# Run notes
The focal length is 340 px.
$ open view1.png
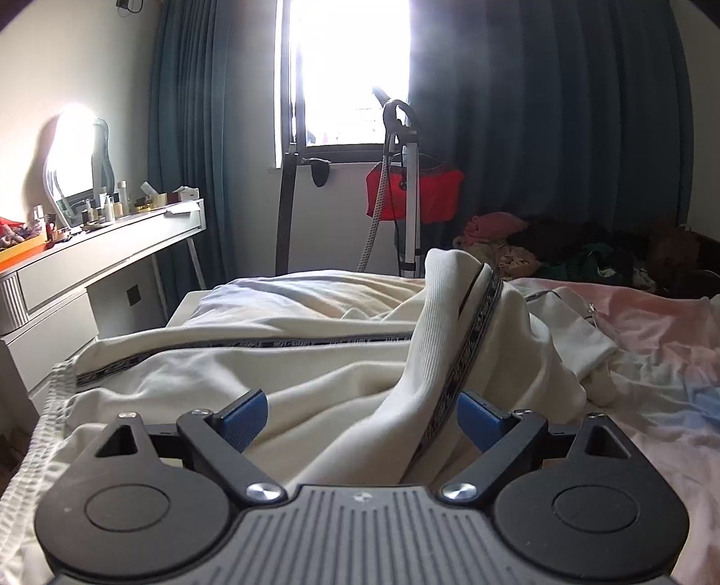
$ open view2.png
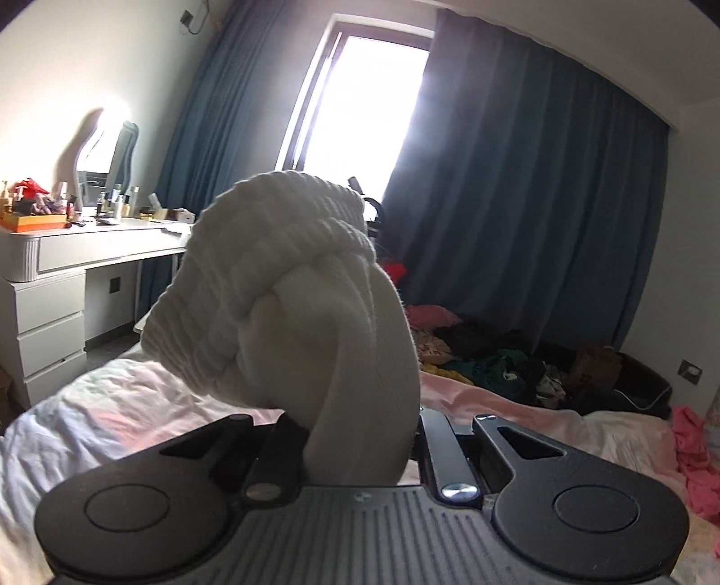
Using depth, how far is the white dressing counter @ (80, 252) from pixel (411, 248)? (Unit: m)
1.58m

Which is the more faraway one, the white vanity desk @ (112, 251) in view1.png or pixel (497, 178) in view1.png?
pixel (497, 178) in view1.png

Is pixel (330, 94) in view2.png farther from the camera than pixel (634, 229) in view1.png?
yes

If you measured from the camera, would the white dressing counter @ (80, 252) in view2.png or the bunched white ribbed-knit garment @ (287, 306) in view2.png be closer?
the bunched white ribbed-knit garment

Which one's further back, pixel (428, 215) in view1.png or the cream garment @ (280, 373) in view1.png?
pixel (428, 215) in view1.png

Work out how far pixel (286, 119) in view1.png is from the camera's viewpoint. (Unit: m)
1.54m

